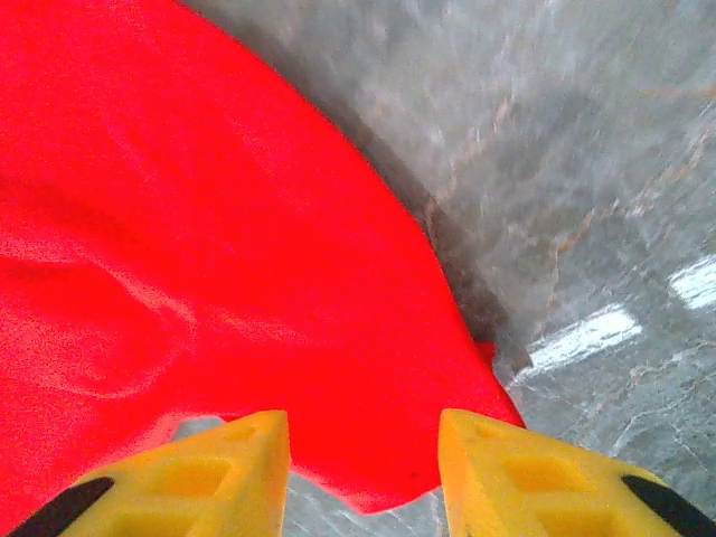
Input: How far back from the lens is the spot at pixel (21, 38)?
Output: The spot at pixel (21, 38) sits about 204 millimeters away.
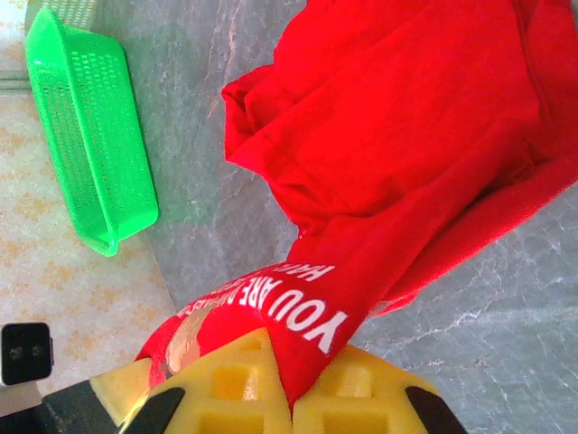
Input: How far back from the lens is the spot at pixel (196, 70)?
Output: The spot at pixel (196, 70) sits about 429 millimeters away.
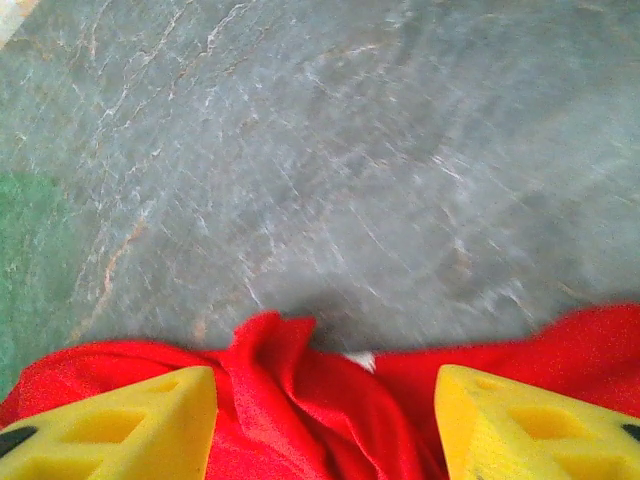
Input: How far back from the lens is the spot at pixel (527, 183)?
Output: The spot at pixel (527, 183) sits about 181 millimeters away.
